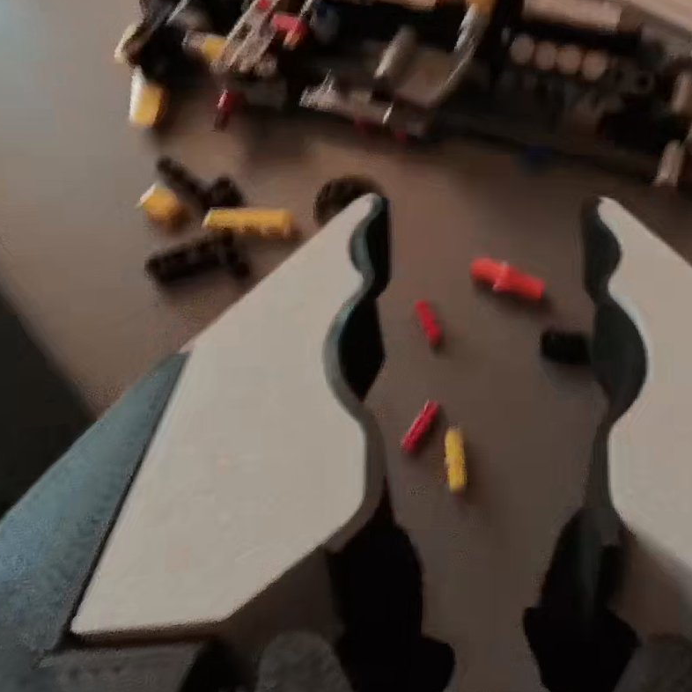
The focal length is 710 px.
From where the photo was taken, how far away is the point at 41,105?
0.307 m

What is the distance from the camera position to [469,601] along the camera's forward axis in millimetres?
191

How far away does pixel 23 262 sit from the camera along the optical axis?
27.3cm

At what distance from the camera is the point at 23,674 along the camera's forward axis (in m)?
0.069

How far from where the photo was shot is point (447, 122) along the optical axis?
0.814ft

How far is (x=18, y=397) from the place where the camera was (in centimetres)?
23.0

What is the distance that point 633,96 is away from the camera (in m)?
0.220
